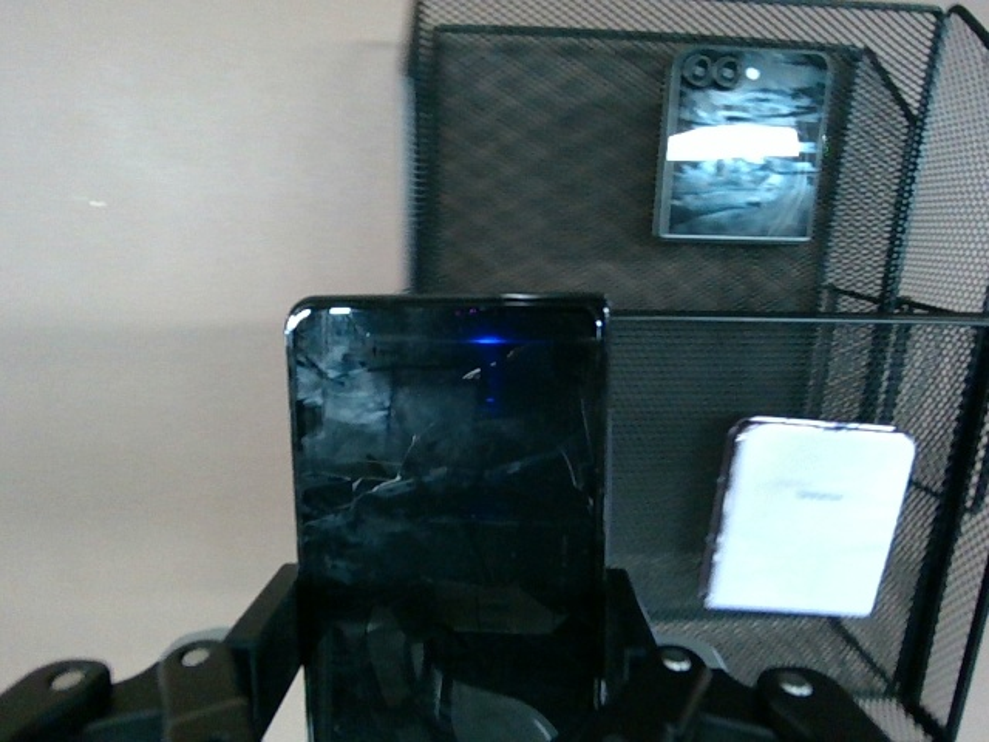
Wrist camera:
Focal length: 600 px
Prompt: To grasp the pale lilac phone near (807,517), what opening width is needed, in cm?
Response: Around 7.5 cm, I'd say.

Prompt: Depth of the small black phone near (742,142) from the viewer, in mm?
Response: Roughly 267 mm from the viewpoint.

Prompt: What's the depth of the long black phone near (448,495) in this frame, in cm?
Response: It's about 13.8 cm away.

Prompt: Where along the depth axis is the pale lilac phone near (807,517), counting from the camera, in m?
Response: The pale lilac phone near (807,517) sits about 0.245 m away.

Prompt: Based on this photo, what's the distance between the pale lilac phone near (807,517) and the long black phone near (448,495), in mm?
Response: Around 178 mm.

